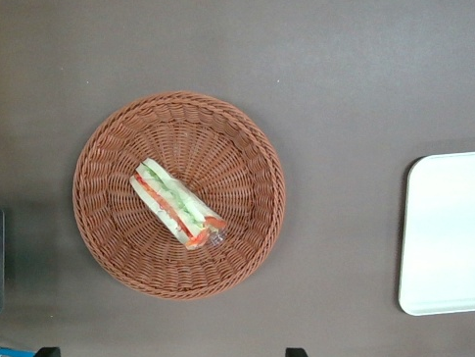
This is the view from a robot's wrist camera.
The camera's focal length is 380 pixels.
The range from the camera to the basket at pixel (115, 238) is 57.6 centimeters.
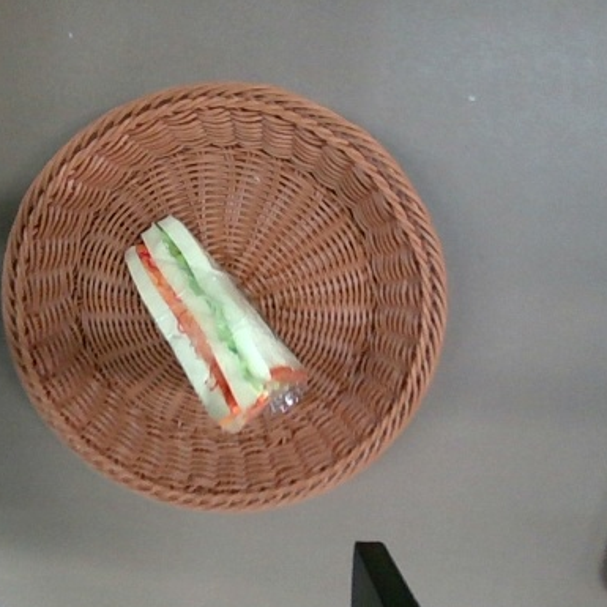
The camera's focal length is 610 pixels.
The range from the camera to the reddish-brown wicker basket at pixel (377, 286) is 43.3 centimeters.
